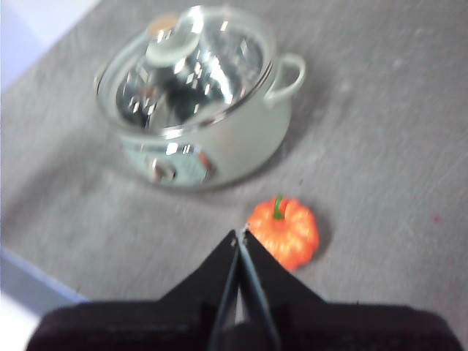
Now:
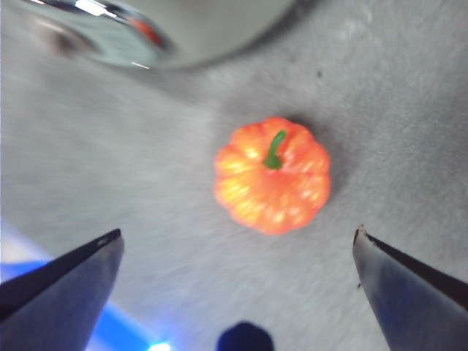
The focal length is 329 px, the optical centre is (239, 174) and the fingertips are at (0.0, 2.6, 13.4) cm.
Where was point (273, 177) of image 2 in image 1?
[280, 225]
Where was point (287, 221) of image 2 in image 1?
[293, 250]
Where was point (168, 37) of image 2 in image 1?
[214, 163]
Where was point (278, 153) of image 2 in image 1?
[280, 210]
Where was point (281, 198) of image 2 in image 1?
[286, 236]
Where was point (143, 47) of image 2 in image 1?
[201, 169]
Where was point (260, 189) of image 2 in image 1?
[273, 233]
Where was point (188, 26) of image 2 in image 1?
[224, 156]
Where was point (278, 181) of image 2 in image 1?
[283, 226]
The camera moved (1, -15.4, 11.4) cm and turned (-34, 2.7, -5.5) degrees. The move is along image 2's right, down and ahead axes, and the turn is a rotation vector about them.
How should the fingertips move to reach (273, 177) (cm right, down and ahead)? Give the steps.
Same point in image 1: (280, 225)
Lens distortion: small
Without the rotation = (280, 225) rotated by (34, -2.7, 5.5) degrees = (271, 23)
Disparity in y = 23 - 177 = -154 px
Pixels from centre = 23 - 174 = -151 px
Depth = (focal length * move down - pixels from centre * move ahead) / disparity = (329 * (-15.4) - (-151) * 11.4) / (-154) = (-5066.6 - (-1721.4)) / (-154) = -3345.2 / (-154) = 21.7 cm
Right of the camera = (x - centre x) * depth / focal length = (273 - 239) * 21.7 / 329 = 2.2 cm
Down from the camera = (y - centre y) * depth / focal length = (177 - 174) * 21.7 / 329 = 0.2 cm
From the fingertips = (right, down, depth) - fingertips = (2.2, 0.2, 21.7) - (0.0, 2.6, 13.4) = (2.2, -2.4, 8.3) cm
Would closing now pinch that exact spot? no
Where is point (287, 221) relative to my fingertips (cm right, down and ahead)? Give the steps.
Same point in image 1: (293, 250)
Lens distortion: small
Without the rotation = (293, 250) rotated by (34, -2.7, 5.5) degrees = (281, 53)
Disparity in y = 53 - 221 = -168 px
Pixels from centre = 53 - 174 = -121 px
Depth = (focal length * move down - pixels from centre * move ahead) / disparity = (329 * (-15.4) - (-121) * 11.4) / (-168) = (-5066.6 - (-1379.4)) / (-168) = -3687.2 / (-168) = 21.9 cm
Right of the camera = (x - centre x) * depth / focal length = (287 - 239) * 21.9 / 329 = 3.2 cm
Down from the camera = (y - centre y) * depth / focal length = (221 - 174) * 21.9 / 329 = 3.1 cm
From the fingertips = (right, down, depth) - fingertips = (3.2, 3.1, 21.9) - (0.0, 2.6, 13.4) = (3.2, 0.5, 8.5) cm
Would closing now pinch that exact spot? no
